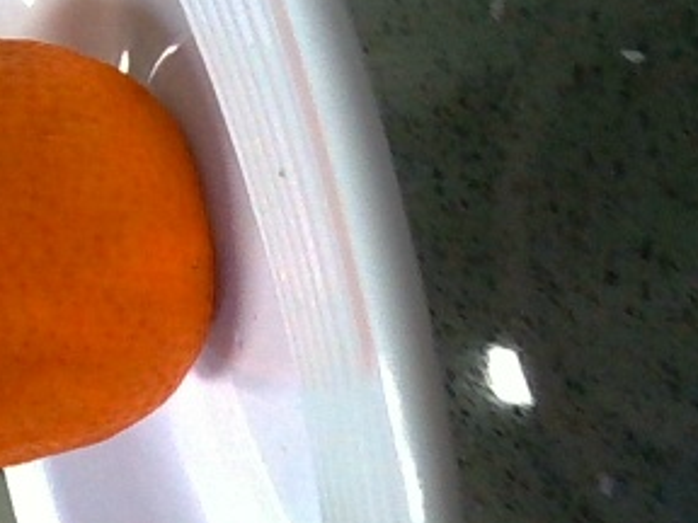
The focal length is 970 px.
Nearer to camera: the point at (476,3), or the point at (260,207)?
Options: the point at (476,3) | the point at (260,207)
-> the point at (260,207)
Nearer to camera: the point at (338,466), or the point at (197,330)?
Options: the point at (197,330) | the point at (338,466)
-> the point at (338,466)
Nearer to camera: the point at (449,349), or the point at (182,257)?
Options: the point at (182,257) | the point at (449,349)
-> the point at (182,257)
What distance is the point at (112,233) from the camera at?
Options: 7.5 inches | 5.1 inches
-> 5.1 inches
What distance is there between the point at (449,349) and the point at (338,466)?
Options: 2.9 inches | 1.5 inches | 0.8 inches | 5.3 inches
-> 5.3 inches
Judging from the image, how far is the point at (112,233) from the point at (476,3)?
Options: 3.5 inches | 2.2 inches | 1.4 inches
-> 3.5 inches
